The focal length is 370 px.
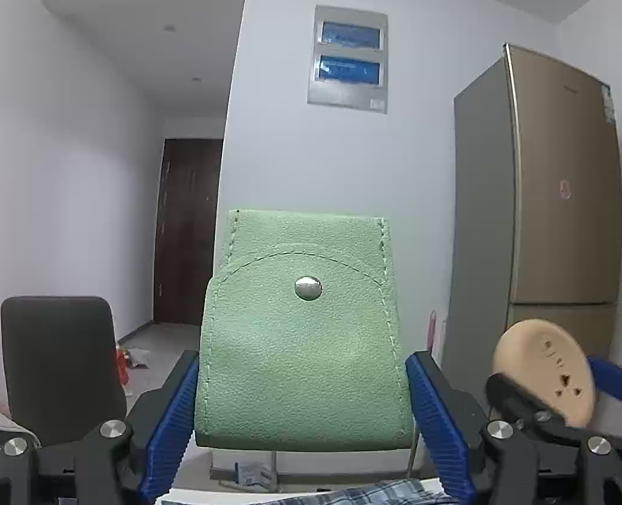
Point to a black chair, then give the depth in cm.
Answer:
(61, 365), 80.2 cm

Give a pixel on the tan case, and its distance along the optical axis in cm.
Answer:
(547, 374), 16.3 cm

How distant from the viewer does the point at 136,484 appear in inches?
2.38

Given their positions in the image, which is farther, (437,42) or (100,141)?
(100,141)

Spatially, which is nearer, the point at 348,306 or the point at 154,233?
the point at 348,306

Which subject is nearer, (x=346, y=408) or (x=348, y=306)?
(x=346, y=408)

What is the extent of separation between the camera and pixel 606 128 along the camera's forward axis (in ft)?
3.035

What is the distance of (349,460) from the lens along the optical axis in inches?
55.02

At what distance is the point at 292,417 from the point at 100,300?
99.7cm

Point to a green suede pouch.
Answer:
(300,353)

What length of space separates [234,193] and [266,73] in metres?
0.528

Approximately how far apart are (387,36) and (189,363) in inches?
65.67

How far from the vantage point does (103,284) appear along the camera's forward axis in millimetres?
2750

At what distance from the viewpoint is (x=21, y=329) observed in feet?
2.394

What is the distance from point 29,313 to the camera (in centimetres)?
74.6

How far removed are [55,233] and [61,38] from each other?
131.7 cm

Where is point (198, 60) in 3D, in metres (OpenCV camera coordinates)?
(-0.886, -1.536, 2.503)

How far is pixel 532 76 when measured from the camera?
909 millimetres

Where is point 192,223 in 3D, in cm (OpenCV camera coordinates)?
(-134.6, -33.1, 398.7)

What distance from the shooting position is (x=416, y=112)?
1.405 meters
